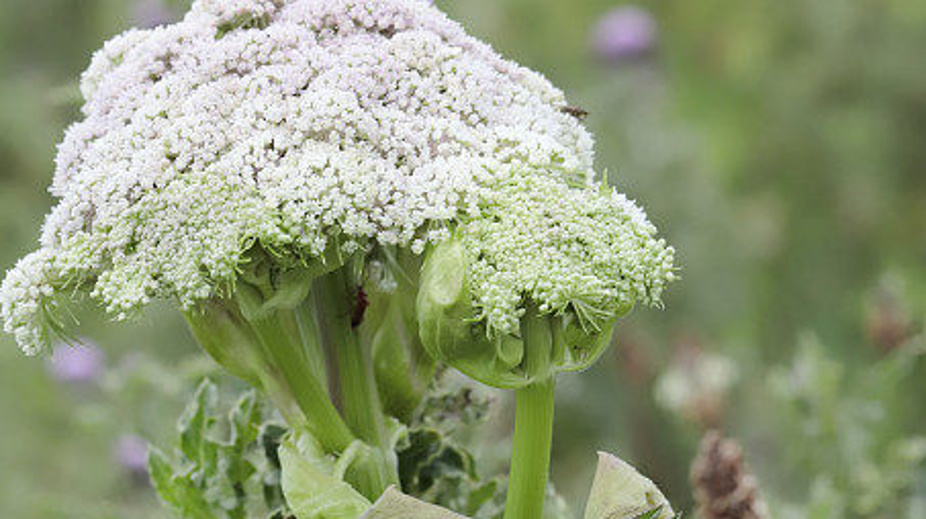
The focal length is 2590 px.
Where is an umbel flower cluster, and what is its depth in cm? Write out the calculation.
Location: (326, 168)
Opposite edges: (62, 156), (644, 217)
Size in the image = √((644 − 62)² + (217 − 156)²) = 585 px
Actual size ≈ 11.3 cm
Distance from the camera = focal length × actual size ÷ size in the image = 2590 × 11.3 ÷ 585 = 50.0 cm
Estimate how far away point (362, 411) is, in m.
0.53
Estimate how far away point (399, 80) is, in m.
0.51
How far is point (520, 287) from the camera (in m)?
0.48
